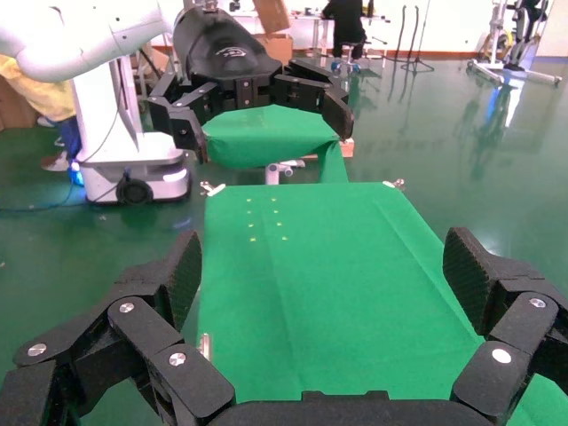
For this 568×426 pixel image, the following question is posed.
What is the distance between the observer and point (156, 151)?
6.261ft

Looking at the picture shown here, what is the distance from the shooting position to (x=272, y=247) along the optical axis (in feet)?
2.910

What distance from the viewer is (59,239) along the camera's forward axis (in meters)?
1.745

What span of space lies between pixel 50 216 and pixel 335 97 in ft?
6.571

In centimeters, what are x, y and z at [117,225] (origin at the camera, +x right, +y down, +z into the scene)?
(-76.9, 6.0, 182.0)

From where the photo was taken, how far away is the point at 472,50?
4862 millimetres

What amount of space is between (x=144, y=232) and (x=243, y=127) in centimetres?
68.5

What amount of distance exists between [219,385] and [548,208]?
242.6cm

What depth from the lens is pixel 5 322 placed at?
1.343 meters

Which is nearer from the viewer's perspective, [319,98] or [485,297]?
[485,297]

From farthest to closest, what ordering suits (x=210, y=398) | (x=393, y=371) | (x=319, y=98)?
(x=393, y=371), (x=319, y=98), (x=210, y=398)

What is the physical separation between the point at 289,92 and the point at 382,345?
491mm

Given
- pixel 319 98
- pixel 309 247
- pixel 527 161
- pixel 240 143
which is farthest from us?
pixel 527 161

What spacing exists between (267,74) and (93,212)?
6.099 feet

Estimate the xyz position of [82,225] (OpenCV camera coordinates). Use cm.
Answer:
(-93.7, 6.0, 183.0)

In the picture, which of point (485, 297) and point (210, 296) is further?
point (210, 296)

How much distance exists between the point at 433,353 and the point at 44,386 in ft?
2.159

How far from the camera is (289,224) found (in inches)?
38.00

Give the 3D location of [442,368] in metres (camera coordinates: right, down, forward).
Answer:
(0.255, 0.250, 0.606)

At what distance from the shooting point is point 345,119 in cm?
27.6

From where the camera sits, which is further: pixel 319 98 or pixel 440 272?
pixel 440 272

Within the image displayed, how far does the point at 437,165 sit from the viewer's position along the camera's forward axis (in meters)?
2.484

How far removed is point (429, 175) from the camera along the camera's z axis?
2.364m
